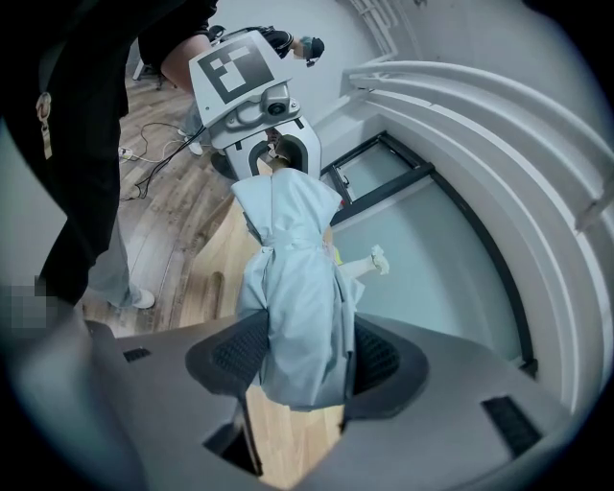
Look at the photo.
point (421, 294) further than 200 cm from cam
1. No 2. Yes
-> 1
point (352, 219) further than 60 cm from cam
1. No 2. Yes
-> 2
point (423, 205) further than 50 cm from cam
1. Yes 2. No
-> 1
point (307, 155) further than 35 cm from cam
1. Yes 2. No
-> 2
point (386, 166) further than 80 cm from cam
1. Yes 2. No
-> 1
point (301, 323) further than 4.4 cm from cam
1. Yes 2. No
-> 1
